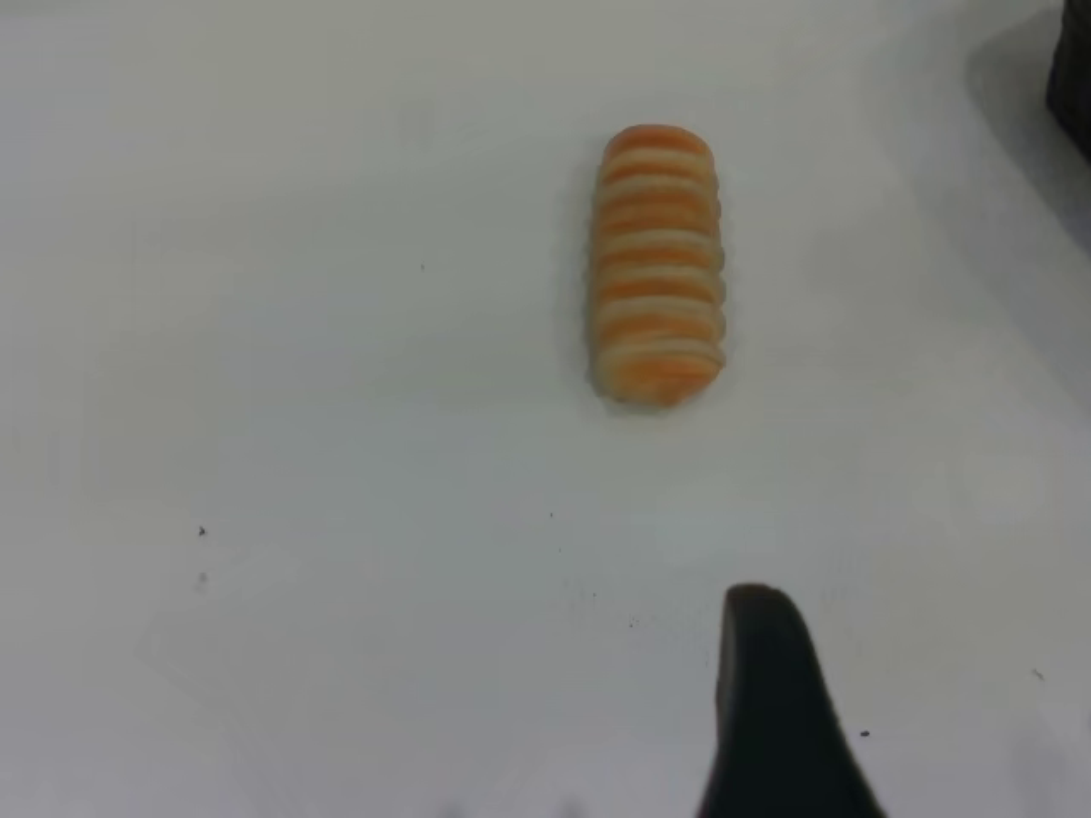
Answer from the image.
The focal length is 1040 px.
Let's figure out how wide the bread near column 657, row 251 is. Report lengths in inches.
2.4 in
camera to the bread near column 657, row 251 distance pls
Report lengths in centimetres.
49.4 cm
